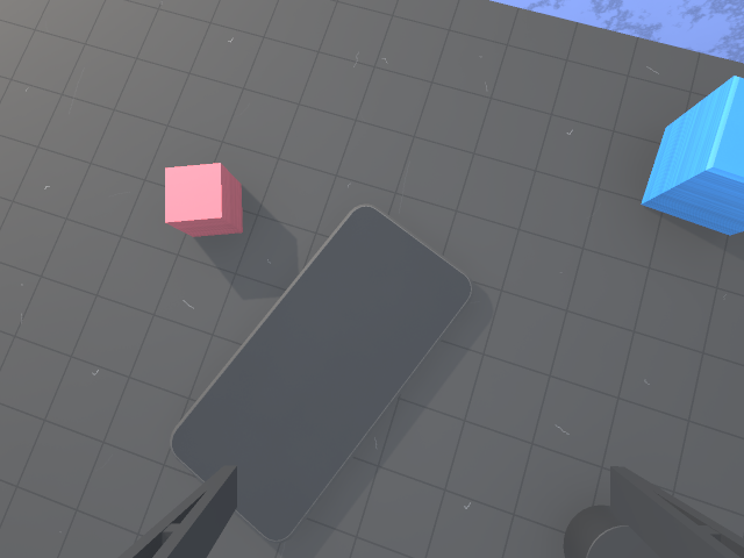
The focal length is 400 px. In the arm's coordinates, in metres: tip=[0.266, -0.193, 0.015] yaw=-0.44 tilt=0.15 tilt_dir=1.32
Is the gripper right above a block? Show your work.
Block: pixel (703, 163)
Where the gripper would land: (408, 425)
Gap right in the picture ≈ 0.123 m
Gap up in the picture ≈ 0.114 m
Picture right, in the arm's axes = (cos(yaw), sin(yaw)) = (cos(-0.44), sin(-0.44)) = (0.905, -0.426)
Picture up, in the arm's axes = (-sin(yaw), cos(yaw)) = (0.426, 0.905)
Move = gap right * picture right + gap up * picture up = 0.123 * (0.905, -0.426) + 0.114 * (0.426, 0.905) = (0.160, 0.051) m
Target = tip + move = (0.266, -0.193) + (0.160, 0.051) = (0.426, -0.142) m
Distance to move = sqrt(0.160^2 + 0.051^2) = 0.168 m
Lined up (within 0.02 m)? 0.168 >= 0.02, so no
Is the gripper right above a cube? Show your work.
Cube: pixel (202, 200)
Where the gripper would land: (408, 425)
Gap right in the picture ≈ -0.097 m
Gap up in the picture ≈ 0.107 m
Picture right, in the arm's axes = (cos(yaw), sin(yaw)) = (cos(-0.44), sin(-0.44)) = (0.905, -0.426)
Picture up, in the arm's axes = (-sin(yaw), cos(yaw)) = (0.426, 0.905)
Move = gap right * picture right + gap up * picture up = -0.097 * (0.905, -0.426) + 0.107 * (0.426, 0.905) = (-0.042, 0.138) m
Target = tip + move = (0.266, -0.193) + (-0.042, 0.138) = (0.224, -0.055) m
Distance to move = sqrt((-0.042)^2 + 0.138^2) = 0.144 m
Lined up (within 0.02 m)? 0.144 >= 0.02, so no
